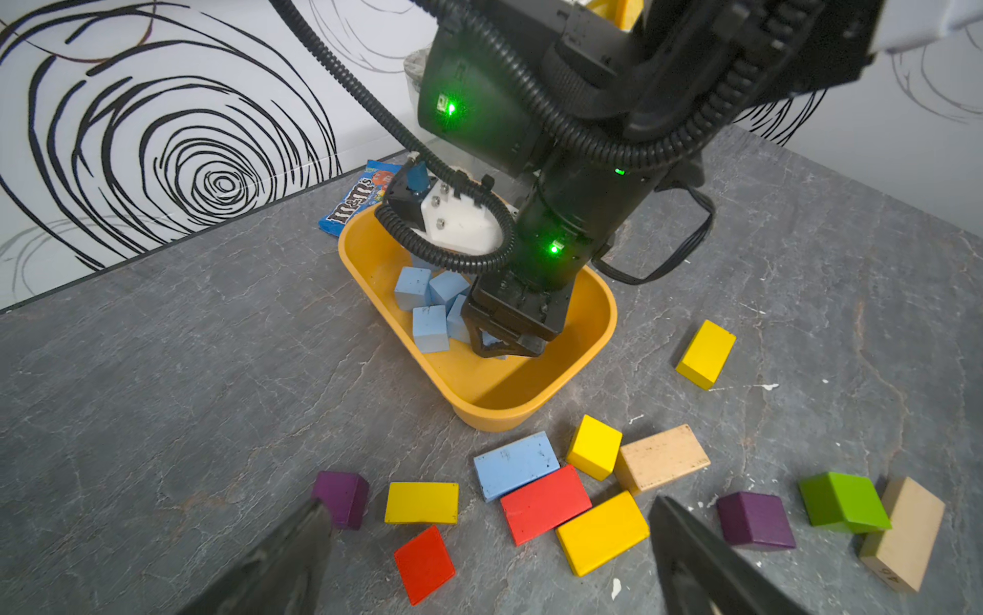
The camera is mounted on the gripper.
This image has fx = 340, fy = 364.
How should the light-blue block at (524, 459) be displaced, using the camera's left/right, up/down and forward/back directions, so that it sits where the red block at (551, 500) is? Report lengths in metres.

right by 0.02, down by 0.02, back by 0.02

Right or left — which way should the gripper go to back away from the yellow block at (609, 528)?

left

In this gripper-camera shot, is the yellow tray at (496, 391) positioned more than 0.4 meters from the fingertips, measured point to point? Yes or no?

no

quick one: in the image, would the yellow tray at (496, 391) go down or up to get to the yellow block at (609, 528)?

down

